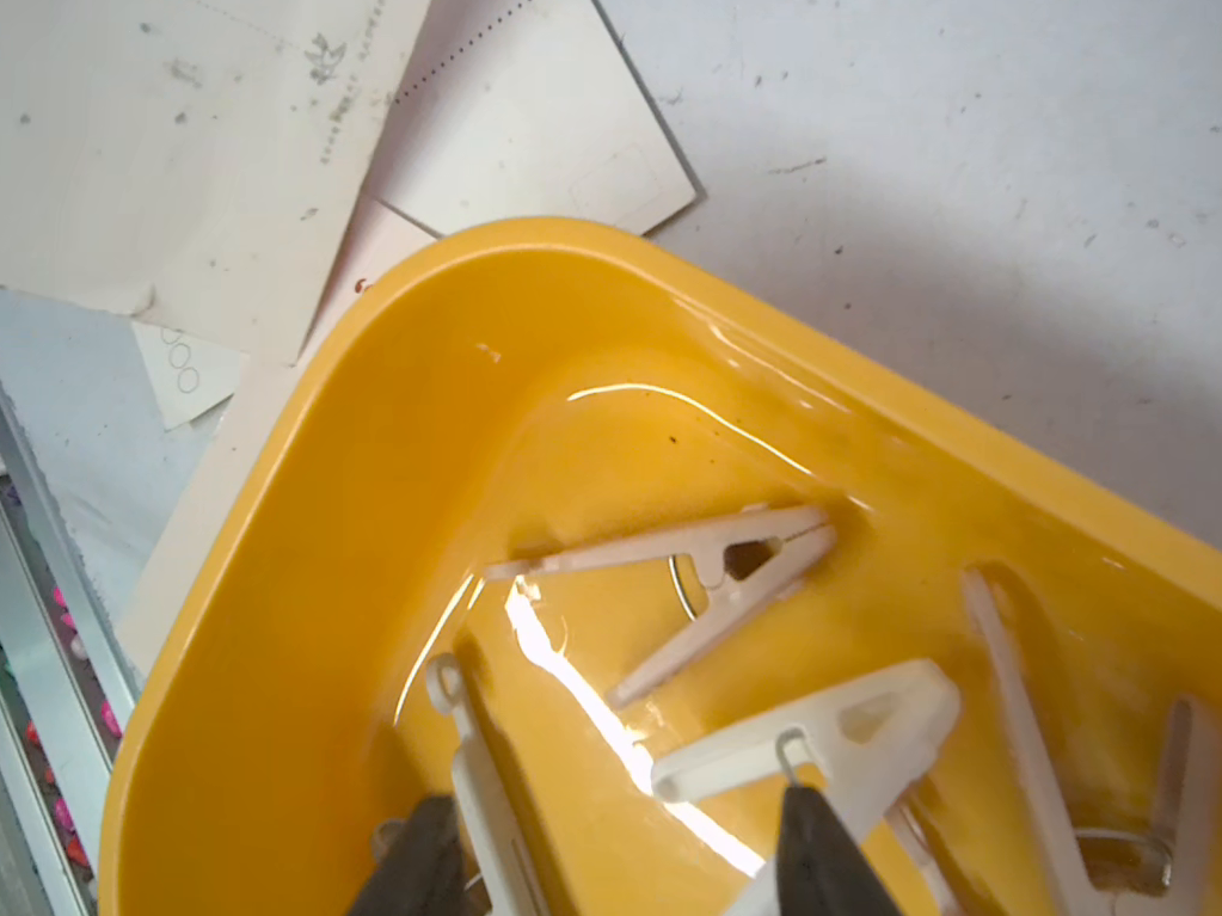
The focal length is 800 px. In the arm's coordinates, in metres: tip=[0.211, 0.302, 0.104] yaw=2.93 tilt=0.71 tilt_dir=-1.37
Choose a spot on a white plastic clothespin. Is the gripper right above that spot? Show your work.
White plastic clothespin: at (873, 726)
Where the gripper would land: (740, 700)
Error right in the picture ~ 0.028 m
Error up in the picture ~ 0.000 m
Picture right, in the arm's axes = (cos(yaw), sin(yaw)) = (cos(2.93), sin(2.93)) = (-0.978, 0.210)
Picture up, in the arm's axes = (-sin(yaw), cos(yaw)) = (-0.210, -0.978)
Move = error right * picture right + error up * picture up = 0.028 * (-0.978, 0.210) + 0.000 * (-0.210, -0.978) = (-0.027, 0.006) m
New position = tip + move = (0.211, 0.302) + (-0.027, 0.006) = (0.184, 0.308) m
Length of the move = sqrt((-0.027)**2 + 0.006**2) = 0.028 m
Lined up (within 0.02 m)? 0.028 >= 0.02, so no
